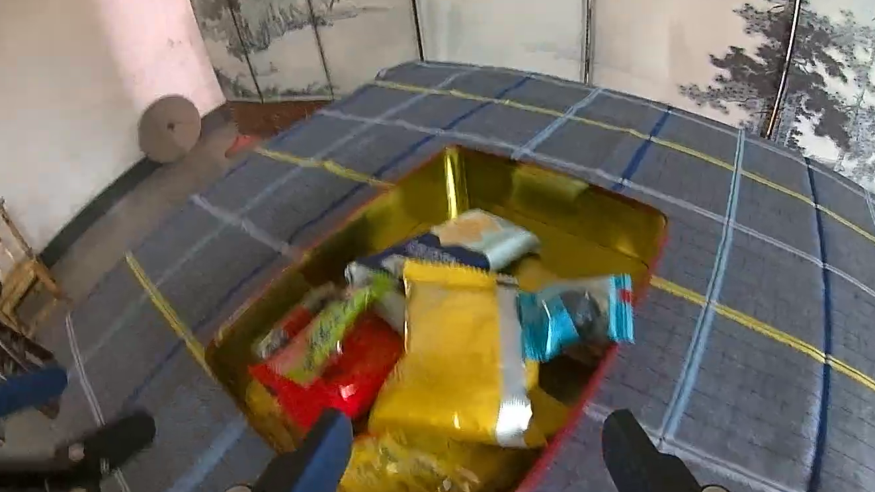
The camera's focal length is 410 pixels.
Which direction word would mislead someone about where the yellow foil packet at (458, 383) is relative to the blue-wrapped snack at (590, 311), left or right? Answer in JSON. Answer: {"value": "right"}
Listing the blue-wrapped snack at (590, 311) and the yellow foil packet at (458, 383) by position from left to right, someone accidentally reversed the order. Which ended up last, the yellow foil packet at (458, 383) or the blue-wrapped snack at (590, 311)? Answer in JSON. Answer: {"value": "the yellow foil packet"}
